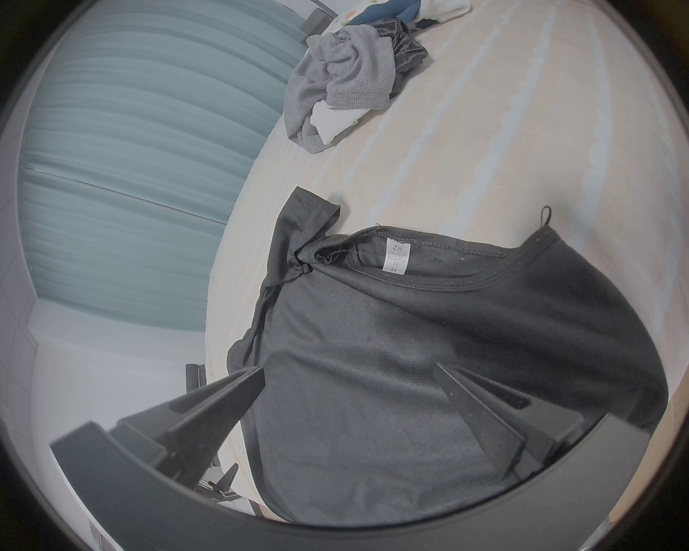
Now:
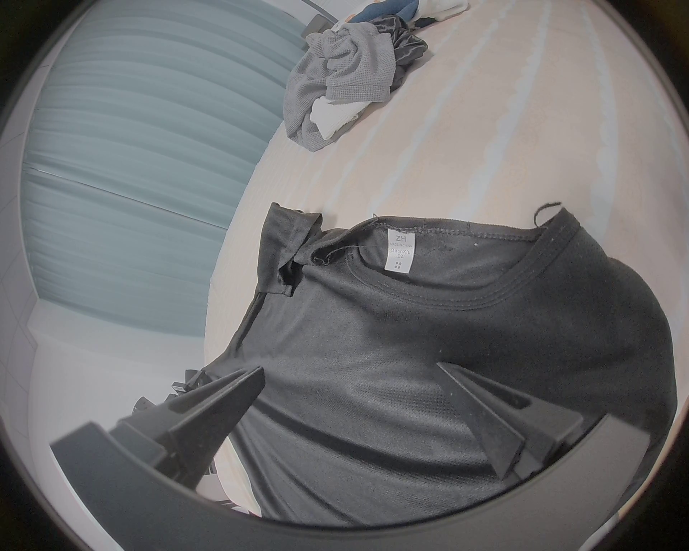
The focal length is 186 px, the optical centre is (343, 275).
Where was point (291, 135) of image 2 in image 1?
[291, 136]
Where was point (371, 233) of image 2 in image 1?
[370, 240]
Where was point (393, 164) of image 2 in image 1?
[390, 176]
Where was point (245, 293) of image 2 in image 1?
[249, 290]
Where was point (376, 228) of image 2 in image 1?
[375, 236]
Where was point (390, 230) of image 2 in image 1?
[389, 239]
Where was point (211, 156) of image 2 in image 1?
[209, 151]
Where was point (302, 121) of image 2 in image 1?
[302, 123]
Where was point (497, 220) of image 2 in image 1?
[481, 237]
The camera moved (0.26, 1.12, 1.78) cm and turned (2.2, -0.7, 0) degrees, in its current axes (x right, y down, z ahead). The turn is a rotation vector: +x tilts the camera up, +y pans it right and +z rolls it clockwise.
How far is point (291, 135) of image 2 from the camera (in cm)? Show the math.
Same point in image 1: (291, 136)
Lens distortion: too large to triangulate
Estimated depth ≈ 31.1 cm
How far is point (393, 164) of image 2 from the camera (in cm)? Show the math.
Same point in image 1: (390, 176)
Lens distortion: too large to triangulate
Estimated depth ≈ 15.8 cm
